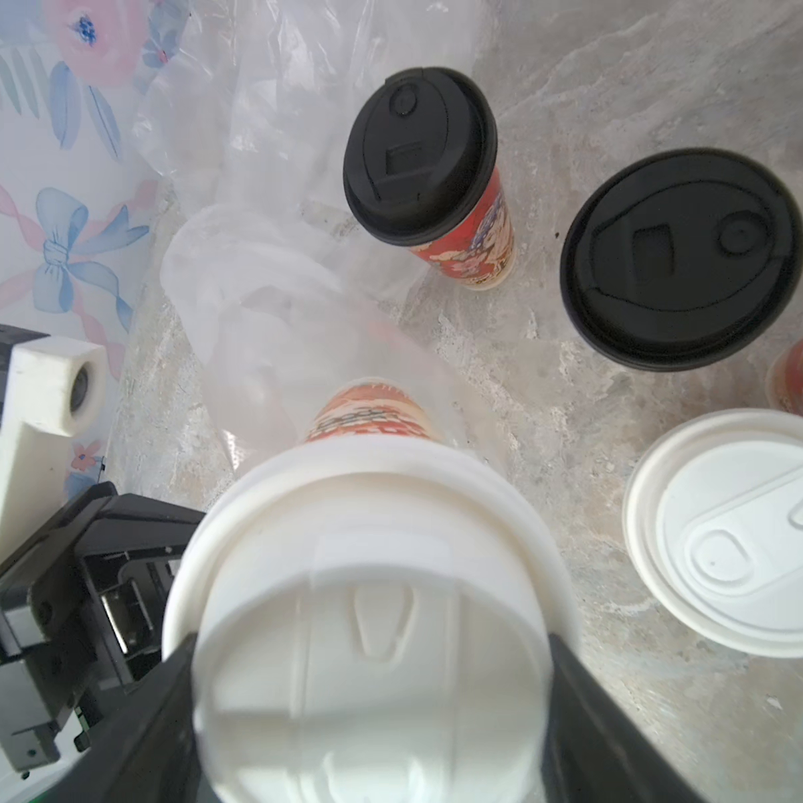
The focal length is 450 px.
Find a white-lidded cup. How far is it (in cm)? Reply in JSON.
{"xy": [373, 597], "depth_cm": 7.7}
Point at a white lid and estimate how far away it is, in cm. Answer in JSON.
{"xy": [769, 542], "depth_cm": 16.8}
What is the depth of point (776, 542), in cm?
16.7
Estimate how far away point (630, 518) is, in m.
0.20
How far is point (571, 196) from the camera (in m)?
0.38
